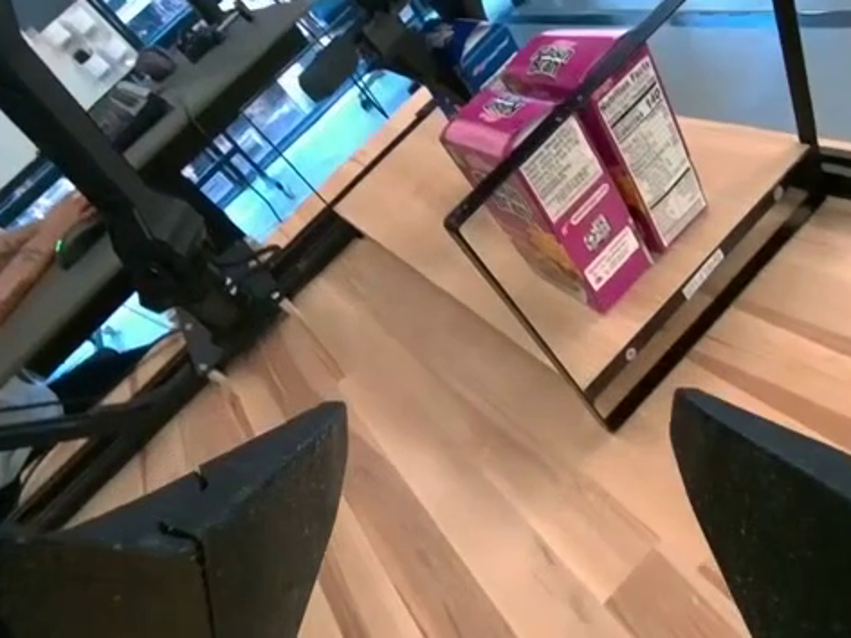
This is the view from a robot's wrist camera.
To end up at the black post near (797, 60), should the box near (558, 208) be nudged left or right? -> right
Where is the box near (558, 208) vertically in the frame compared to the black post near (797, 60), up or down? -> down
